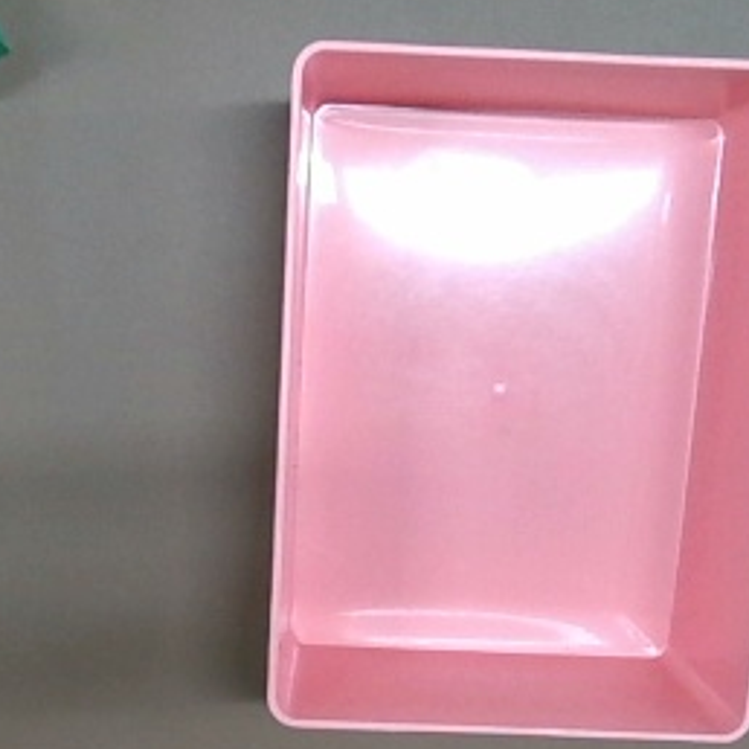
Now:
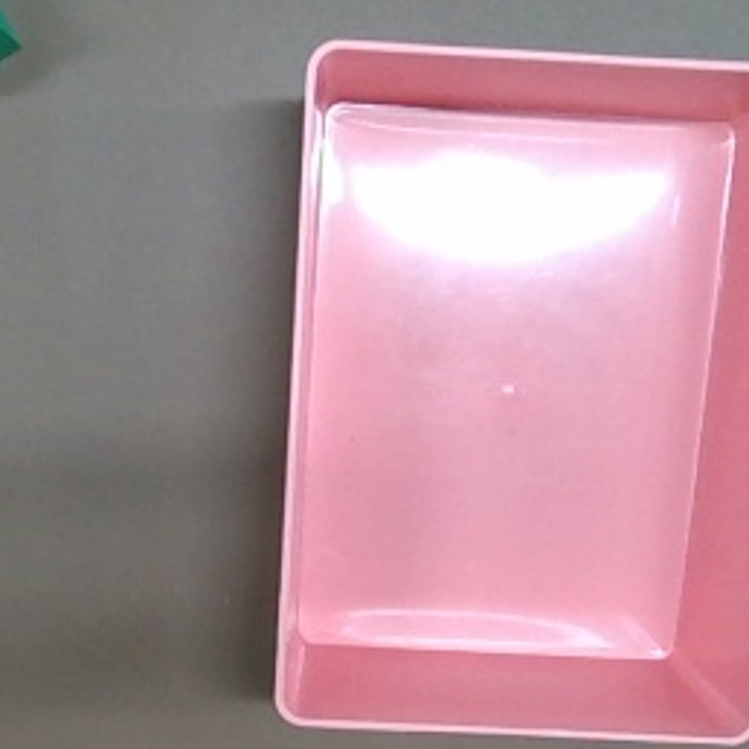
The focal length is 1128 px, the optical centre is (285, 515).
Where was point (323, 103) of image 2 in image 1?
[311, 104]
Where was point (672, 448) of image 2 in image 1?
[664, 446]
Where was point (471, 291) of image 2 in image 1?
[461, 291]
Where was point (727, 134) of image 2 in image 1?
[715, 132]
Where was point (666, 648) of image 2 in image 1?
[660, 646]
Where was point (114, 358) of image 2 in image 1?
[105, 361]
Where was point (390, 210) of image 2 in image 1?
[379, 210]
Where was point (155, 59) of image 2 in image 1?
[143, 62]
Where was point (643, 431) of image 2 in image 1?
[634, 429]
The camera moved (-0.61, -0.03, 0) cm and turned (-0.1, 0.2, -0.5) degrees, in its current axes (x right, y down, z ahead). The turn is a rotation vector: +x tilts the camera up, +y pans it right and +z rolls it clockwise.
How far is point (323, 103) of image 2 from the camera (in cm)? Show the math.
In image 1: (311, 104)
Lens distortion: small
Corrected for the turn = (311, 104) rotated by (0.1, -0.2, 0.5) degrees = (311, 102)
Disparity in x = 311 - 323 = -12 px
Pixels from centre = 311 - 285 = 26 px
Depth = (focal length * move right - pixels from centre * move ahead) / disparity = (1128 * (-0.61) - 26 * 0) / (-12) = (-688.08 - 0) / (-12) = -688.08 / (-12) = 57.3 cm
